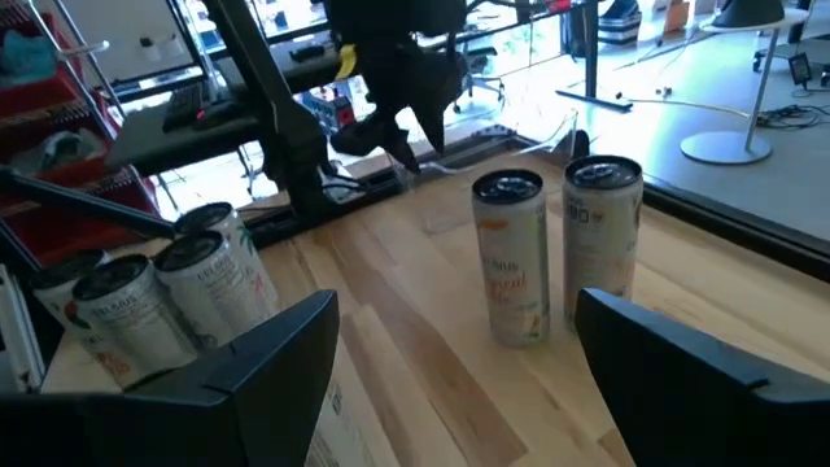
If this photo were rotated 90 degrees clockwise, would the soda can at x=214, y=215 be below or above the binned can at x=603, y=177?
Answer: above
Turn the picture a quarter turn clockwise: would the soda can at x=214, y=215 be below or above the binned can at x=603, y=177?
Answer: above
